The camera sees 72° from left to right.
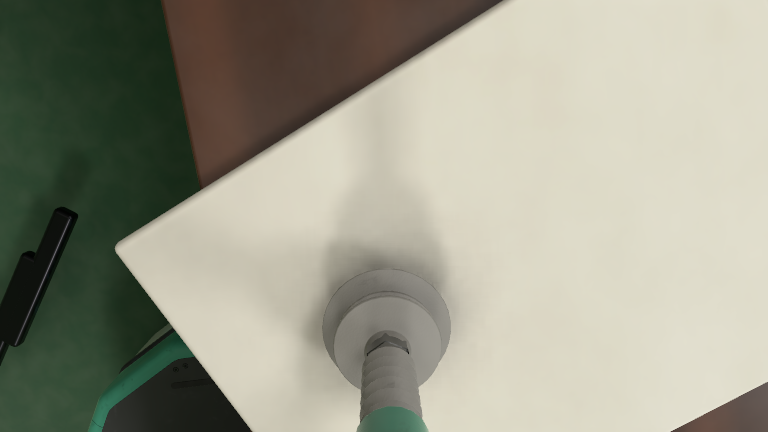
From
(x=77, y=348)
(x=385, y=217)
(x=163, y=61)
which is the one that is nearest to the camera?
(x=385, y=217)

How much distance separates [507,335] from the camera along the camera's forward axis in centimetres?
20.3

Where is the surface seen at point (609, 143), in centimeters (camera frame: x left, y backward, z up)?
(-7.9, -18.7, 2.5)

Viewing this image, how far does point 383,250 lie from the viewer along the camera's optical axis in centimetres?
19.5

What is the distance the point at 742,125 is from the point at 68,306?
1123 millimetres

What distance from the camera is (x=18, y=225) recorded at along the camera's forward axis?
3.215 ft

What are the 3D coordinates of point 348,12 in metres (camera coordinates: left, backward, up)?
(0.012, -0.182, 0.069)

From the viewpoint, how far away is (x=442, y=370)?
0.206 m

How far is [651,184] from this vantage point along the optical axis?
191 millimetres

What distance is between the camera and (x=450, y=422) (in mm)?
211

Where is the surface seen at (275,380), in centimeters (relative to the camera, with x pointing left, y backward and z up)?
(4.2, -20.6, -6.4)

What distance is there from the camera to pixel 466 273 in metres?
0.197

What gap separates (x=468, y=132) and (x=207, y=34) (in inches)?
3.77

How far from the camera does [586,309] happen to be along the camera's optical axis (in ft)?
0.661

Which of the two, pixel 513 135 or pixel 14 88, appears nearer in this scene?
pixel 513 135

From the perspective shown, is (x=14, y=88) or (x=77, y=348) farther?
(x=77, y=348)

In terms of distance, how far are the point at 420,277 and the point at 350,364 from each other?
0.121 feet

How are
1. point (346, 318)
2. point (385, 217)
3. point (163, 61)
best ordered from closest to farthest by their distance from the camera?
point (346, 318)
point (385, 217)
point (163, 61)

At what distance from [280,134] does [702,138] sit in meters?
0.149

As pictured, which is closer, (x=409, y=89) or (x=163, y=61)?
(x=409, y=89)

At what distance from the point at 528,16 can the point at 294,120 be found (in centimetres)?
8.7

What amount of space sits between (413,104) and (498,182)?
0.041 metres

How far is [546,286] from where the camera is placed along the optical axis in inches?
7.84
